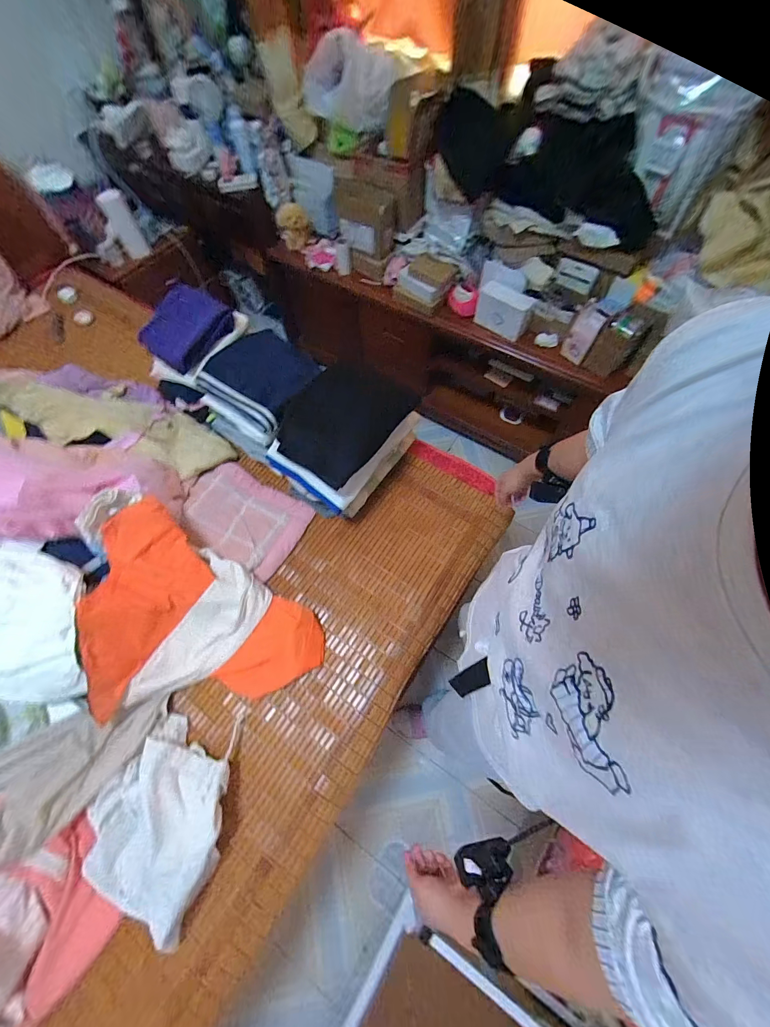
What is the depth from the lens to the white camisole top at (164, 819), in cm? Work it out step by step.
Edge pixels: (228, 760), (109, 904)
Actual size parallel to the image plane ≈ 35.4 cm
Size in the image = √((228 − 109)² + (904 − 760)²) = 187 px
Focal length ≈ 360 px
Distance = focal length × actual size ÷ size in the image = 360 × 35.4 ÷ 187 = 68.1 cm
